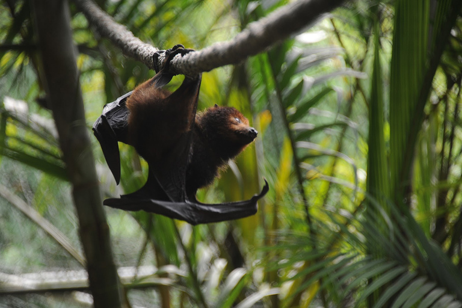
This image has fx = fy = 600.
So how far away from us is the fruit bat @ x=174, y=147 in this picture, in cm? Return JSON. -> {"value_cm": 71.2}
